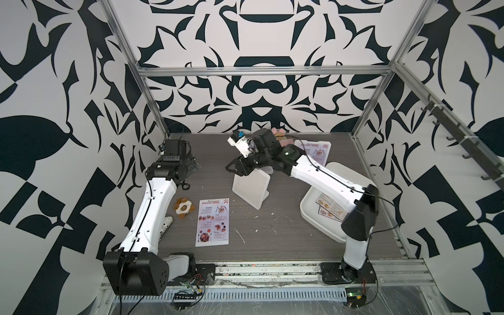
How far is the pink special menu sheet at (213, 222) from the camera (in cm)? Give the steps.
Endpoints: (197, 222), (229, 222)
Actual size: about 14.3 cm
Size in the image = 229 - 197 = 32 px
Focal length: about 200 px
Distance = focal length * actual size / size in the image = 200 * 14.3 / 32 = 89.4 cm
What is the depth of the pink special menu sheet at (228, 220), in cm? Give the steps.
Endpoints: (228, 197), (228, 244)
Actual size: about 20.6 cm
Size in the image = 244 - 197 = 47 px
Distance = focal length * actual size / size in the image = 200 * 20.6 / 47 = 87.7 cm
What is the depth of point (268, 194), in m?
0.961
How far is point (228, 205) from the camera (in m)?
0.932
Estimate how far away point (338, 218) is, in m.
0.890
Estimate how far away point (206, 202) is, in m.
0.943
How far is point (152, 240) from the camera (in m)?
0.424
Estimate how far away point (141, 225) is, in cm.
43.0
